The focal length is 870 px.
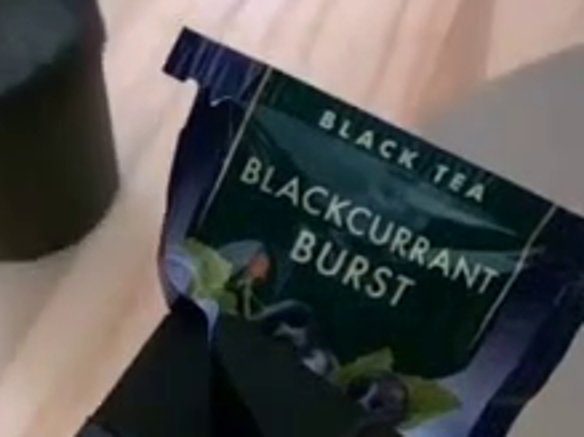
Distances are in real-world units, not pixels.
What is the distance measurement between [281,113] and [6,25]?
279 mm

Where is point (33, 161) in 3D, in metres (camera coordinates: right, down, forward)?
(-0.101, -0.023, 0.327)

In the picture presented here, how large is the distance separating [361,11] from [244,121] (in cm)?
36.6

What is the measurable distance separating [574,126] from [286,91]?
0.290m

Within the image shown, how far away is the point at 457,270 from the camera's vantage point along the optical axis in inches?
4.63

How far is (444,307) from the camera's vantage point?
4.64 inches

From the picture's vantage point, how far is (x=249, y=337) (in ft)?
0.324

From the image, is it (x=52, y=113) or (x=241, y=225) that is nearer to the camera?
(x=241, y=225)

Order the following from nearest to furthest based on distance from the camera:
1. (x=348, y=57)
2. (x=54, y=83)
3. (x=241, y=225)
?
(x=241, y=225)
(x=54, y=83)
(x=348, y=57)

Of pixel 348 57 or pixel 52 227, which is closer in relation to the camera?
pixel 52 227

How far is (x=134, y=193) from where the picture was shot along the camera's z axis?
15.45 inches

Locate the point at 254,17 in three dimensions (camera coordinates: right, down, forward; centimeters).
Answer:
(-2.2, -11.0, 47.6)

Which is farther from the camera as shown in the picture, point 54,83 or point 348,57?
point 348,57

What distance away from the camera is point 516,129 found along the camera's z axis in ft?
1.253

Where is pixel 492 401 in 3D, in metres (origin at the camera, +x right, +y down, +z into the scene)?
(0.026, 0.024, 0.121)

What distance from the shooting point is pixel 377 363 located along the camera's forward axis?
0.118m

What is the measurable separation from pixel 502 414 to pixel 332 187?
3.8cm

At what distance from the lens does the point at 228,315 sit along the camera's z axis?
0.105 meters

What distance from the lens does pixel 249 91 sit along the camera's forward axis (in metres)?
0.112

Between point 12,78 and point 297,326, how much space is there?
0.814 feet

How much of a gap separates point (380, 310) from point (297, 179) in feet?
0.067

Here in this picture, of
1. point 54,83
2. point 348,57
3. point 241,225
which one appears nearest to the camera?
point 241,225

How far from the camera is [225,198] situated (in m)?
0.113
